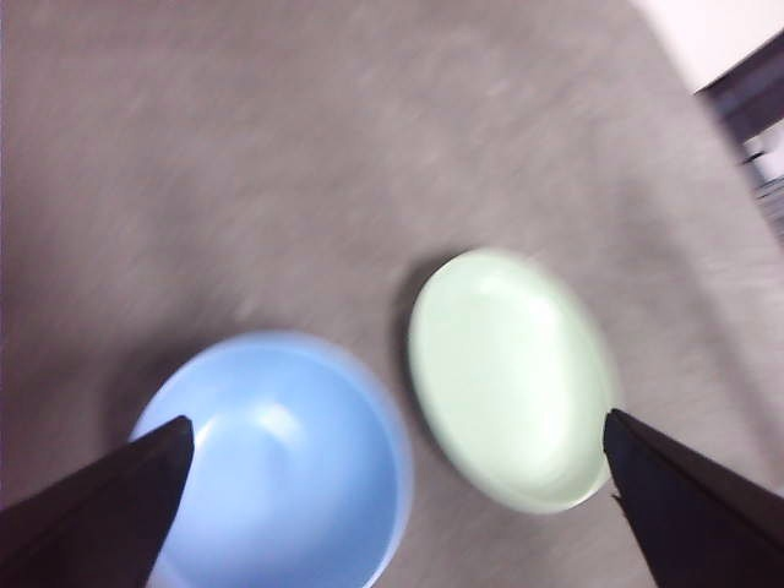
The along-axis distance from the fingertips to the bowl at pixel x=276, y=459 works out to 16.0 centimetres.
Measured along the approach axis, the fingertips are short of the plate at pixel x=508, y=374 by 28.4 centimetres.
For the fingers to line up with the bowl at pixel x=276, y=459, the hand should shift 7.2 centimetres left.
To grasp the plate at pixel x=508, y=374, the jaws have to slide right.
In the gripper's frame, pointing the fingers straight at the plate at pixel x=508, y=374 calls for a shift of 8.4 centimetres right and 14.1 centimetres down.
